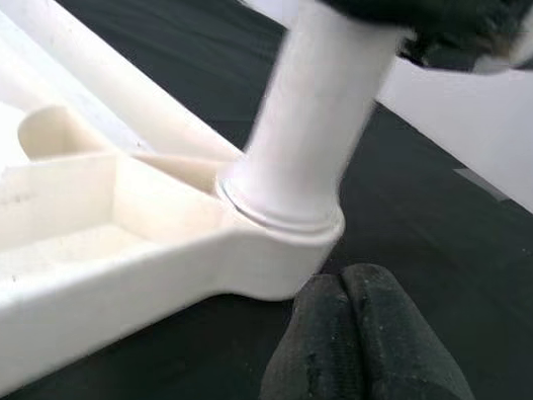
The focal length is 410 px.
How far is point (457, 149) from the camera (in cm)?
52.8
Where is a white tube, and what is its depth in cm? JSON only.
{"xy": [336, 58], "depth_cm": 15.2}
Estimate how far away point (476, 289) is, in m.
0.32
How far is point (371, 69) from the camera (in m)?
0.16
